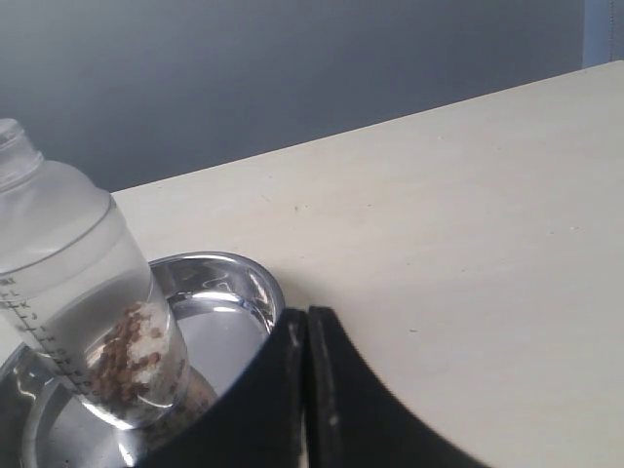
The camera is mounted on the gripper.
Q: Checking: how far is the dish at [235, 293] from the bottle at [89, 283]? Answer in meters.
A: About 0.148 metres
Q: How far from the camera would you say the bottle at [89, 283] is? Answer in meters.
A: About 0.244 metres
Q: Is the dish at [235, 293] more than 0.2 metres from where the picture was taken? Reply YES or NO.
A: YES
Q: At what distance from the camera does point [243, 83] appear? Answer in meters.
A: About 0.874 metres
Q: Depth estimate for point [529, 168], please. Answer in meters.
A: About 0.439 metres
